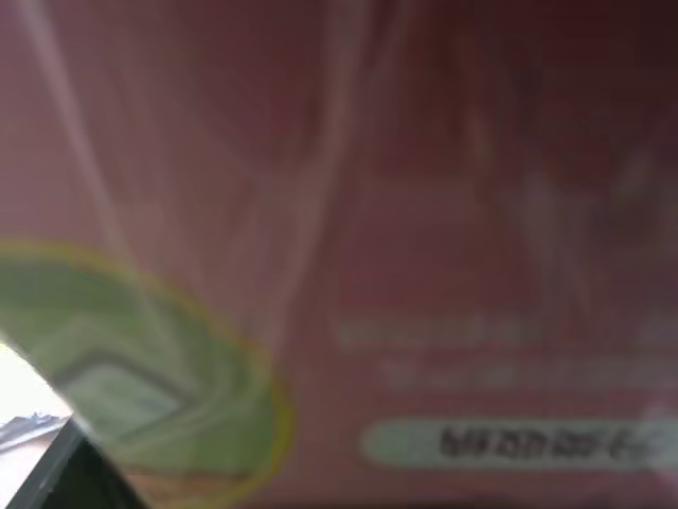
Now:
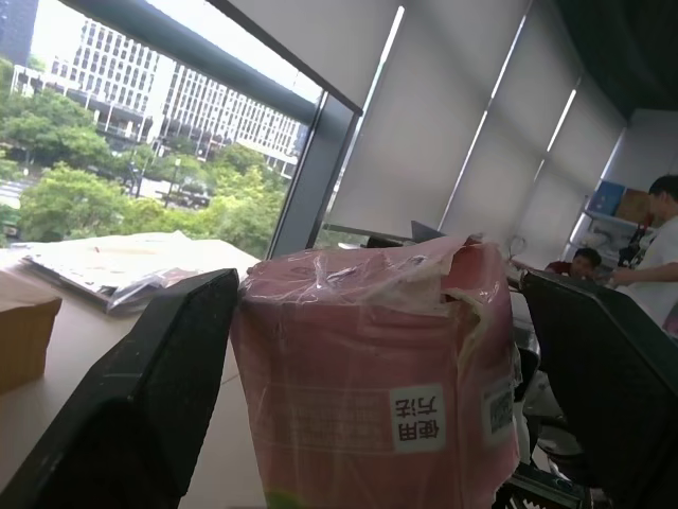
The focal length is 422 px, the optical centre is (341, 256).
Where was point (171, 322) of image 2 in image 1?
on the gripper
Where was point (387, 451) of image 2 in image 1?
moved
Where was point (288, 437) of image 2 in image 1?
moved
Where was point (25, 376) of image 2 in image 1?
out of view
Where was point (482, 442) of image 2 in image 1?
moved
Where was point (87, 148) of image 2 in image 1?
out of view
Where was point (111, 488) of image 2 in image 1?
on the gripper
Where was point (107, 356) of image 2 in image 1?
on the gripper
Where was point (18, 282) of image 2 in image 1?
out of view
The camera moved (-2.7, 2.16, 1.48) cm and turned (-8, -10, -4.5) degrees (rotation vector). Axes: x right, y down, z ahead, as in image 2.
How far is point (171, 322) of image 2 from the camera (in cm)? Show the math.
Same point in image 1: it moves with the camera, so can't triangulate
Depth by eye ≈ 7.0 cm
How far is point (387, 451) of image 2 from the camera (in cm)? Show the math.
Same point in image 1: it moved, so can't triangulate
Depth by eye ≈ 8.4 cm
